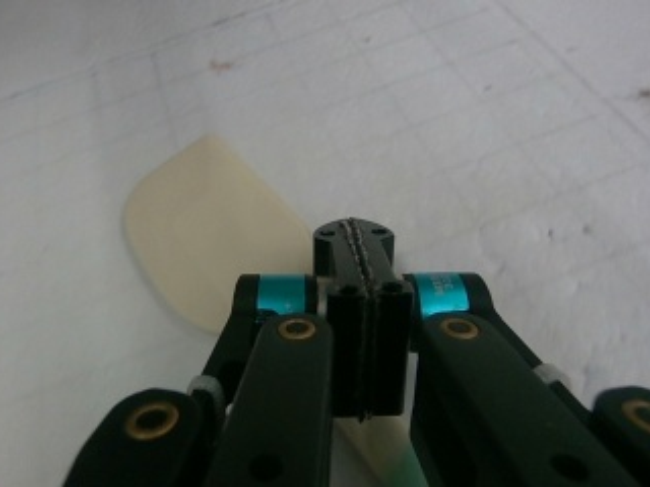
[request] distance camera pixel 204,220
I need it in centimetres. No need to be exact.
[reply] 13
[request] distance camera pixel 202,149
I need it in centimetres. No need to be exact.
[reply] 14
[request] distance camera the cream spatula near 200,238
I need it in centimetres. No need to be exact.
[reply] 13
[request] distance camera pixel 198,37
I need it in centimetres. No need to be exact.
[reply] 17
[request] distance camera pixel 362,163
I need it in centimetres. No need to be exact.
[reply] 13
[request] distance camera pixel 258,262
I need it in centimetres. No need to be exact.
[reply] 12
